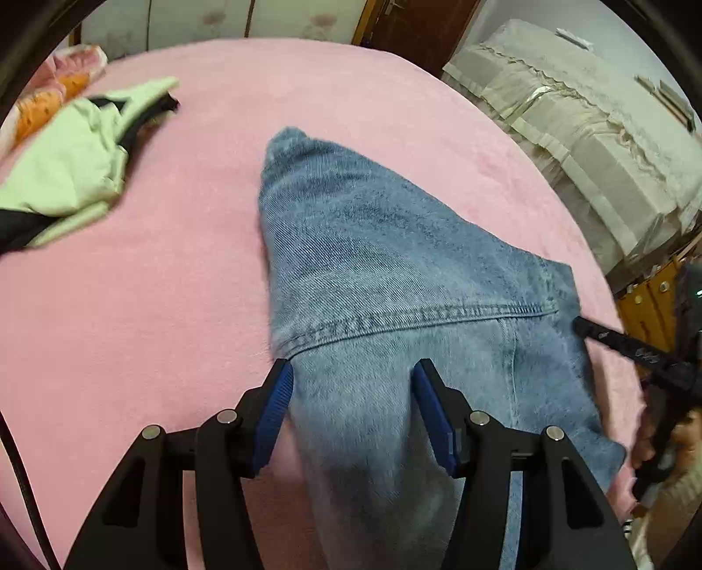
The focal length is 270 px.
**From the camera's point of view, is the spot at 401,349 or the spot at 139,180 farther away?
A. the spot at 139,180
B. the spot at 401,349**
A. the spot at 139,180

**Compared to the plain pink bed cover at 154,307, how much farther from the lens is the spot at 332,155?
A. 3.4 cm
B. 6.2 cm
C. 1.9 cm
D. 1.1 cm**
A. 3.4 cm

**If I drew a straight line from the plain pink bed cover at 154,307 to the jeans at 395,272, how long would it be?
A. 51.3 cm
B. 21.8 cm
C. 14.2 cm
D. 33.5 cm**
C. 14.2 cm

